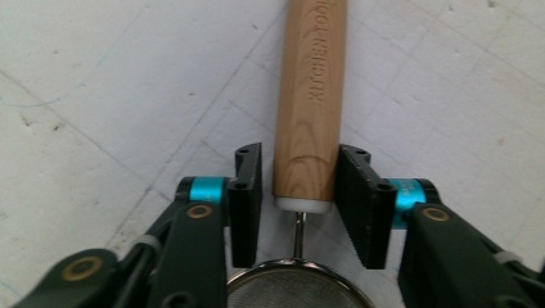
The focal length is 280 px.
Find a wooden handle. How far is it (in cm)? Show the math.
Pixel: (312, 63)
Edges: (281, 97), (341, 101)
Size in the image = sqrt((341 - 281)^2 + (101 - 97)^2) = 60 px
Physical size: about 2.2 cm
Distance from the camera = focal length * physical size / size in the image = 280 * 2.2 / 60 = 10.3 cm
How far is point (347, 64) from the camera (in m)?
0.11
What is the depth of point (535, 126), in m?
0.11
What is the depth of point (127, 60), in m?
0.12
